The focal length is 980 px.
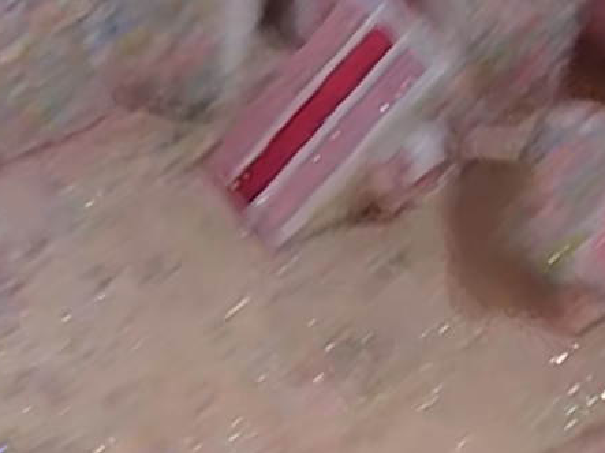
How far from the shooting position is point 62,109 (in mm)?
358

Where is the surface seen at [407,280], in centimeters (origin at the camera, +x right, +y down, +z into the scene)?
(3.7, 1.9, 35.0)

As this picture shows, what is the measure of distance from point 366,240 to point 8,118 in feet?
0.442

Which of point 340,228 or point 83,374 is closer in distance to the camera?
point 83,374

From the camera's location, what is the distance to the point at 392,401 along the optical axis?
12.62 inches

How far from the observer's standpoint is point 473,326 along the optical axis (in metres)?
0.341

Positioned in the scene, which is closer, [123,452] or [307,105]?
[123,452]

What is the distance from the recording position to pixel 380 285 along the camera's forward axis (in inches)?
13.69

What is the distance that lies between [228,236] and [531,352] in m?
0.112

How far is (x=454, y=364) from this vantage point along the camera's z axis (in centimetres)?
33.1

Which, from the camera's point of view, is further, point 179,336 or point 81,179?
point 81,179

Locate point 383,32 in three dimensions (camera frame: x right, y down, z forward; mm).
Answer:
(28, -67, 336)

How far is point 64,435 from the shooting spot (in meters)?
0.301

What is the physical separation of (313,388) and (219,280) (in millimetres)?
52

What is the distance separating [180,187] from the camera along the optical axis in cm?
36.1

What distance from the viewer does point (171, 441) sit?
0.304 m

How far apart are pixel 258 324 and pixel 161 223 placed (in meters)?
0.053

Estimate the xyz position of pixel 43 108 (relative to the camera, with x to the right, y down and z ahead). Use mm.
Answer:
(-94, -43, 352)

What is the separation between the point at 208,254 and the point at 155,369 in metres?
0.049

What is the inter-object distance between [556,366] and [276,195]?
11.1cm

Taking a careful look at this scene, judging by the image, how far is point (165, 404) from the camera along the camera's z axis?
311 mm
